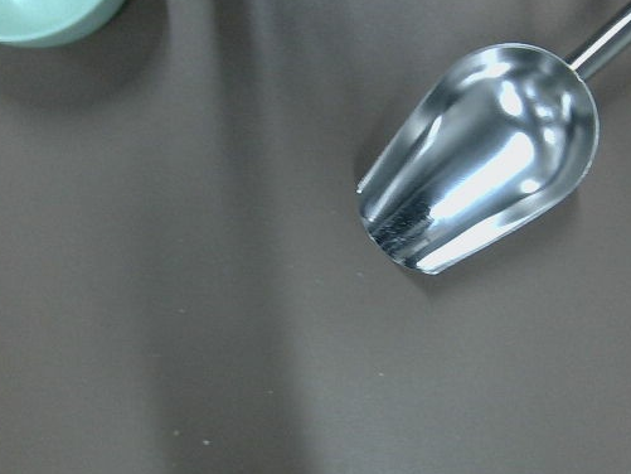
What is the distance between point (601, 353) and point (359, 197), measured point to point (centimeters)? Tell me briefly. Looks like 18 cm.
What is the distance between point (564, 198) and point (573, 58), measured point to point (centimeters)? Tell me briefly. Looks like 9 cm.
What is the distance between point (66, 71) and point (375, 320), measured point to point (centimeters)? Tell me briefly. Looks like 25 cm.
What's the distance from my viewpoint to point (375, 320) (centimeters)? Tell me briefly. Point (375, 320) sits about 36 cm away.
Could you check if point (564, 198) is closer to the camera than 18 cm? Reply YES or NO. NO
Point (359, 197) closer than 18 cm to the lens? Reply YES or NO. NO
How far does point (66, 71) lie from the point of view of this shot (centimeters)? Tell me briefly. I'd estimate 38 cm.
Who's farther from the camera here, point (573, 58) or point (305, 23)? Tell me briefly. It would be point (305, 23).
